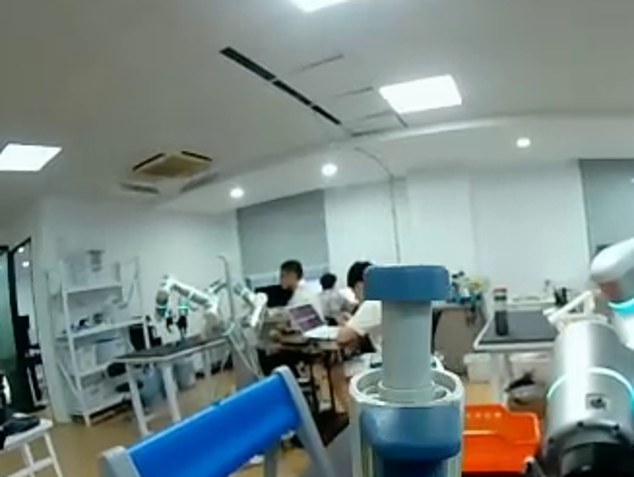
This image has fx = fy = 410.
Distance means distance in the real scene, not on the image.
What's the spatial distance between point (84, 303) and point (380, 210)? 13.5 feet
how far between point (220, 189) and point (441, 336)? 10.7 feet
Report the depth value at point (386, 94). 10.5 feet
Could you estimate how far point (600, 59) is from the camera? 7.7 feet
